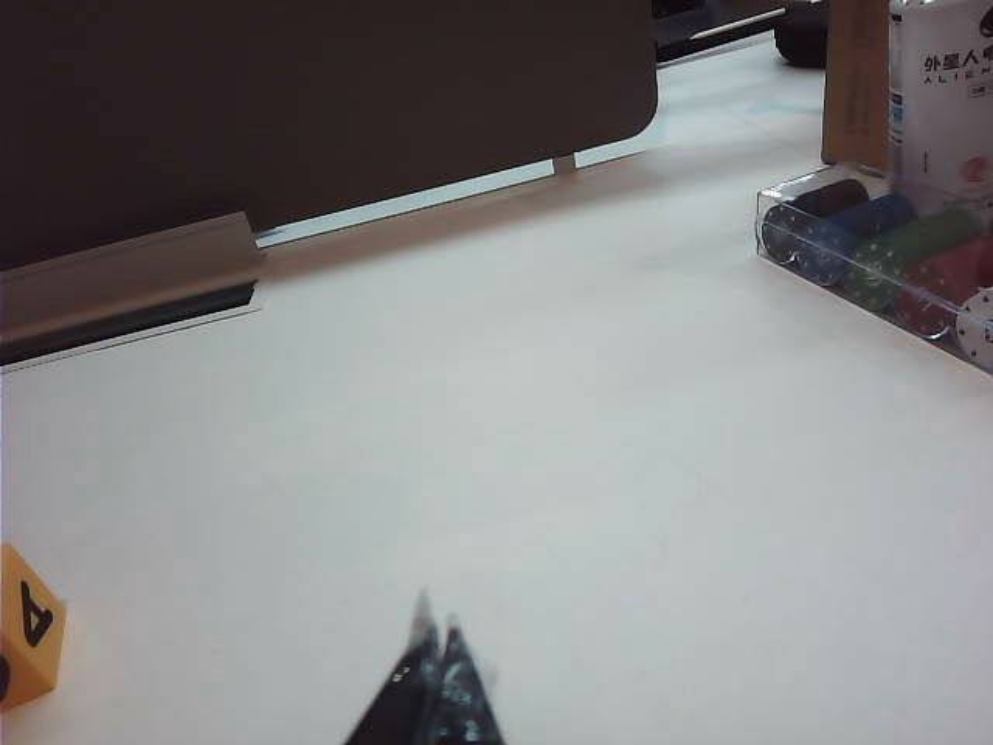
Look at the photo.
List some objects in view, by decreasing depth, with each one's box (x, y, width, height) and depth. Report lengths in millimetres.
black monitor: [0, 0, 656, 269]; 637 mm
brown cardboard box: [822, 0, 67, 171]; 576 mm
poker chip: [760, 178, 109, 86]; 479 mm
poker chip: [796, 194, 119, 92]; 445 mm
poker chip: [844, 210, 138, 100]; 416 mm
clear plastic poker chip case: [756, 165, 237, 207]; 391 mm
poker chip: [894, 237, 99, 101]; 381 mm
orange letter block: [0, 543, 65, 169]; 321 mm

